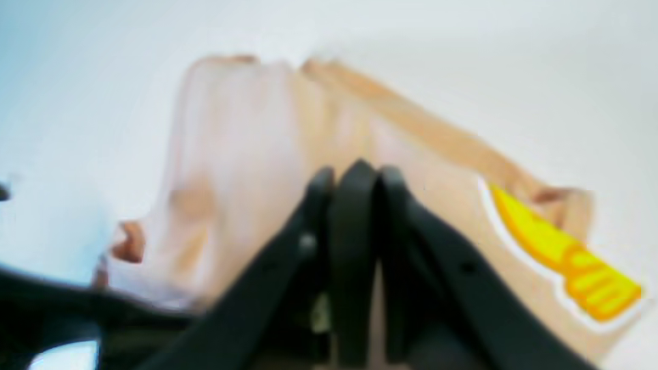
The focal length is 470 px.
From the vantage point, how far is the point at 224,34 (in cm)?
31.5

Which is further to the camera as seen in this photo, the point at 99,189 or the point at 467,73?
the point at 99,189

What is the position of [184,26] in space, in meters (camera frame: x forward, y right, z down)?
(0.339, -0.097, -0.107)

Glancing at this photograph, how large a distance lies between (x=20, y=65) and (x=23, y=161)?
0.10 m

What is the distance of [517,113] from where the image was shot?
0.659ft

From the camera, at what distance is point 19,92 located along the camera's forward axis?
43.2cm

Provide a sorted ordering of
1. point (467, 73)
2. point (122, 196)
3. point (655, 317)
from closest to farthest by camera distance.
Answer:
point (655, 317) → point (467, 73) → point (122, 196)

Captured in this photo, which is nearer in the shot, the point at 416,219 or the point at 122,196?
the point at 416,219

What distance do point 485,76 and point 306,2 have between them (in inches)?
4.92

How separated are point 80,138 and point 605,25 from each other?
1.135ft

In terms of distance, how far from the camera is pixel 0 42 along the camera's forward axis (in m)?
0.48

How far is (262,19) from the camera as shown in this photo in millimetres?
301

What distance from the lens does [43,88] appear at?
0.41 meters

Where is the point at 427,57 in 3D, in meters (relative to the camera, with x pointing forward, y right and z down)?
(0.233, 0.049, -0.063)

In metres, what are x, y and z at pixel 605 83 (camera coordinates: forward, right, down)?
(0.186, 0.114, -0.042)

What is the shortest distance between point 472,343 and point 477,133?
155mm

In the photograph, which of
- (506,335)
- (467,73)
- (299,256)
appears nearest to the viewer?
(506,335)

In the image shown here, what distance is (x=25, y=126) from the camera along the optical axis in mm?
410

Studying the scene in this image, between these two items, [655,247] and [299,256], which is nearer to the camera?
[299,256]

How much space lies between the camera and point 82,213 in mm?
335

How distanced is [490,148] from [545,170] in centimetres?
2.6

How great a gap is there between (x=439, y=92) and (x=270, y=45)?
0.383ft

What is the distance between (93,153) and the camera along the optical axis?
35.0 centimetres
